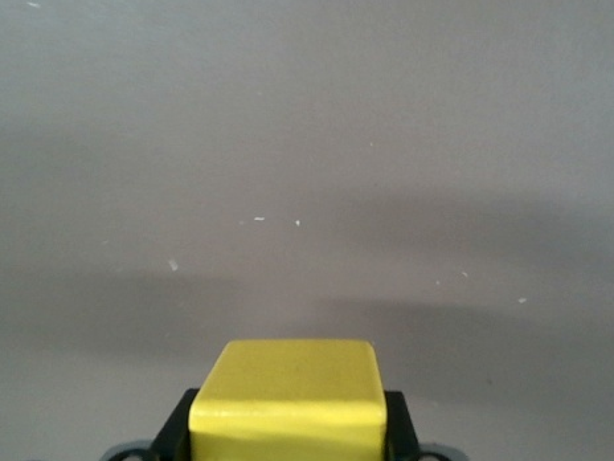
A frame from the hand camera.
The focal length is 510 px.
[request] Judge whether the point at (129, 156) lies more than 600 mm away from the camera. Return JSON.
[reply] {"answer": false}
[request] Q: distance between the table at (330, 111) and the matte yellow block at (287, 436) (millimetres)? Return JSON.
[reply] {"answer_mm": 173}
[request] Need depth of the table at (330, 111) from the camera. [millimetres] Return JSON.
[reply] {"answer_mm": 261}
[request] Which is closer: the point at (324, 200), the matte yellow block at (287, 436)? Return JSON.
[reply] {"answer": "matte yellow block at (287, 436)"}
[request] what depth is the point at (41, 333) at
[millimetres] Return JSON.
[reply] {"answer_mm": 300}
[request] Estimate depth: the point at (115, 338). [millimetres] Return JSON.
[reply] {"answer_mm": 299}
[request] What is the distance between the camera and the point at (360, 203) (millimetres)? Return JSON.
[reply] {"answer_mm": 272}
[request] Please report the distance between the lens and the point at (478, 425). [millimetres] Return JSON.
[reply] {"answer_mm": 304}
